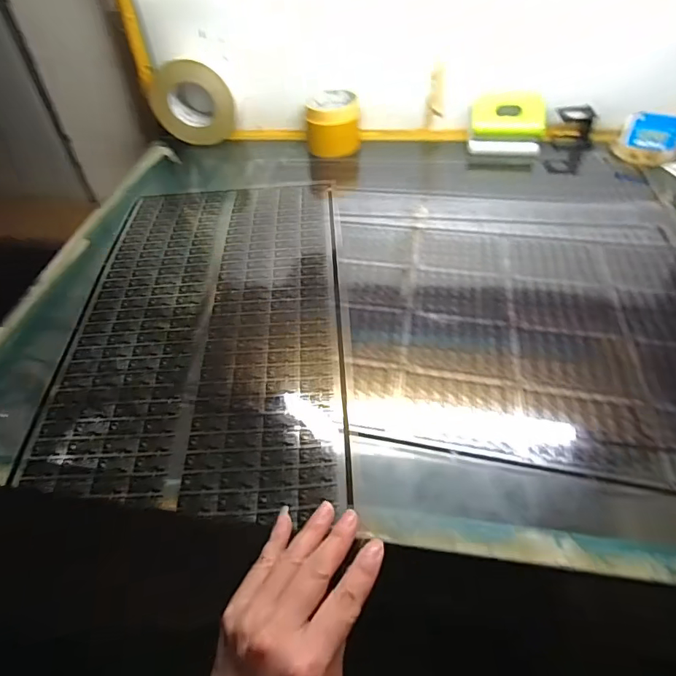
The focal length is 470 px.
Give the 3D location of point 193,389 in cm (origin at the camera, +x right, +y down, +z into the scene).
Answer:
(-13.7, 4.6, 44.1)

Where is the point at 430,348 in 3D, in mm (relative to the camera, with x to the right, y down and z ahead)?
(88, 8, 468)

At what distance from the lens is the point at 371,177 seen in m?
0.830

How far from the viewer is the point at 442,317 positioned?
495 mm

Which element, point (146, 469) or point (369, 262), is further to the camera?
point (369, 262)

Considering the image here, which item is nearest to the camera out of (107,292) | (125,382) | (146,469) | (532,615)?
(146,469)

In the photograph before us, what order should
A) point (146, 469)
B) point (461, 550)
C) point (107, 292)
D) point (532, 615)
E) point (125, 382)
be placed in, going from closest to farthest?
point (461, 550) → point (146, 469) → point (125, 382) → point (107, 292) → point (532, 615)

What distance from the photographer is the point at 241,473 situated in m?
0.390

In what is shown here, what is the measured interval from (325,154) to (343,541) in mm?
610

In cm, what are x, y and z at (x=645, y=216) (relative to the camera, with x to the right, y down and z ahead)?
(38.1, -15.5, 59.9)

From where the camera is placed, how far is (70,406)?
435mm

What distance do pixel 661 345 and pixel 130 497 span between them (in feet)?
1.618

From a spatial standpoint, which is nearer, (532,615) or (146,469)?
(146,469)

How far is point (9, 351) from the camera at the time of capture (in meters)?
0.506

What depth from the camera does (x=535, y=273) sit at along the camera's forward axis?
0.536 meters

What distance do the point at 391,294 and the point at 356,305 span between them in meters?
0.043

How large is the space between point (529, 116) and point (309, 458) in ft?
2.023

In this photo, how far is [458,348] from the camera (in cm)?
46.7

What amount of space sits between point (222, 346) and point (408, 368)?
0.600ft

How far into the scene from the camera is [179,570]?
41.4 centimetres

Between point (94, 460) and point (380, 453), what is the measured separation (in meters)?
0.242

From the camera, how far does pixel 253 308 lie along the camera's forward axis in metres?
0.499

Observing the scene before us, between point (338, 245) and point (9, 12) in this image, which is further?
point (9, 12)
